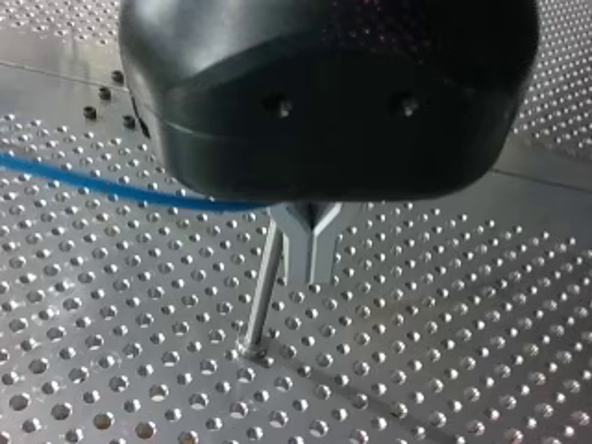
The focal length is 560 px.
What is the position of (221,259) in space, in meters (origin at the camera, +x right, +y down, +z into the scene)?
(-0.046, 0.023, 0.345)

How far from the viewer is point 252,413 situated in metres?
0.274

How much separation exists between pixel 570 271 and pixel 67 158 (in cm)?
35.8

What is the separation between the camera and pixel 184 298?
1.048ft

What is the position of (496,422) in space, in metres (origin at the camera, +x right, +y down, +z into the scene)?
(0.104, 0.104, 0.297)

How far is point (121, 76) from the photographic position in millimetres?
471

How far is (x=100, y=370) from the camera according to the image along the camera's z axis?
27.6 centimetres

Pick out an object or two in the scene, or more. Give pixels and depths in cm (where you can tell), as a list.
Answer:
- thin post (259, 296): 27.3 cm
- blue cable (34, 167)

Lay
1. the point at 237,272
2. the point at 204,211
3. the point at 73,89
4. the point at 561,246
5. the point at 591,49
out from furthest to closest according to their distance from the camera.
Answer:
the point at 591,49
the point at 73,89
the point at 561,246
the point at 204,211
the point at 237,272

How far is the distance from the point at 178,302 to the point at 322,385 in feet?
0.304

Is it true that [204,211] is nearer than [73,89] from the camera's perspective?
Yes

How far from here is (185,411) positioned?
0.268 meters

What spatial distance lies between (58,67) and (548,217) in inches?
16.22

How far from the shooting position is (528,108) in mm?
558

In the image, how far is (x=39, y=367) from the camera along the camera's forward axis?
0.900 feet

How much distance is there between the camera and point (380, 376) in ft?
0.997

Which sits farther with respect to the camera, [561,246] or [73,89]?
[73,89]

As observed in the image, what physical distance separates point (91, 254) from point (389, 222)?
0.661 ft
